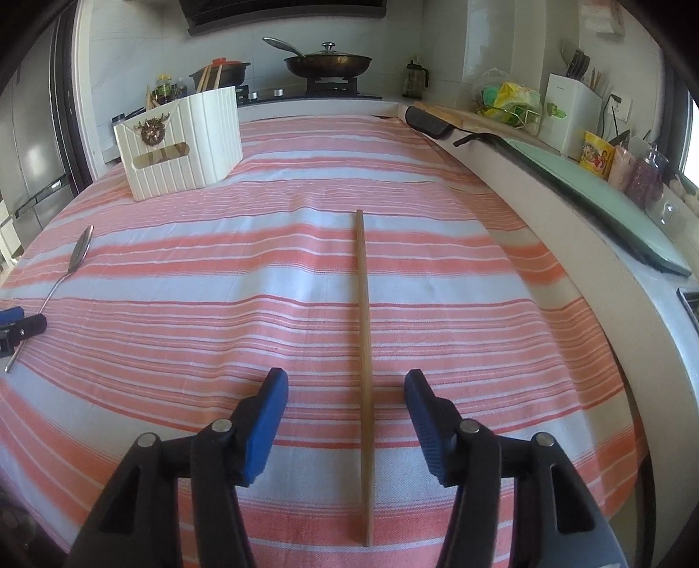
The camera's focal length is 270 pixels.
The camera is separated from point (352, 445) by 0.101 m.
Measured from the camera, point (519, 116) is 0.502 m away.
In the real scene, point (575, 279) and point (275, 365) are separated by 0.229 m, point to point.
